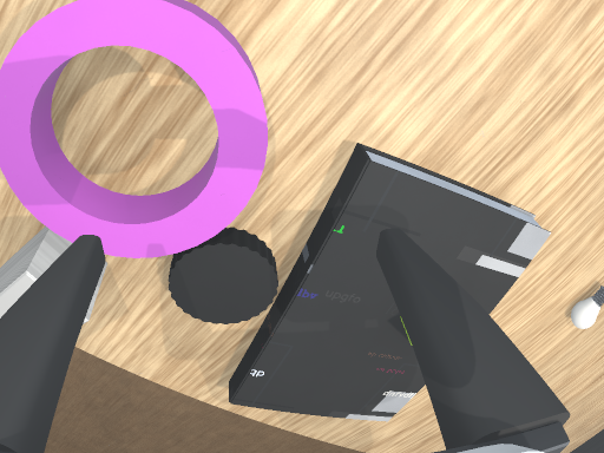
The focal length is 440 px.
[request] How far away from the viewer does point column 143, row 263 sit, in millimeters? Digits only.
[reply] 217
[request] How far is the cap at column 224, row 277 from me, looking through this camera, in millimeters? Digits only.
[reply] 211
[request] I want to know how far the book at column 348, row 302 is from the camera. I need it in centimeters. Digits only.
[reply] 22.6
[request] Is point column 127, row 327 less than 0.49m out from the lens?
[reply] Yes
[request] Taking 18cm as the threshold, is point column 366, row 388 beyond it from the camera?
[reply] Yes
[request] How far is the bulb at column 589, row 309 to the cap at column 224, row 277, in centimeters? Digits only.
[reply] 27.0
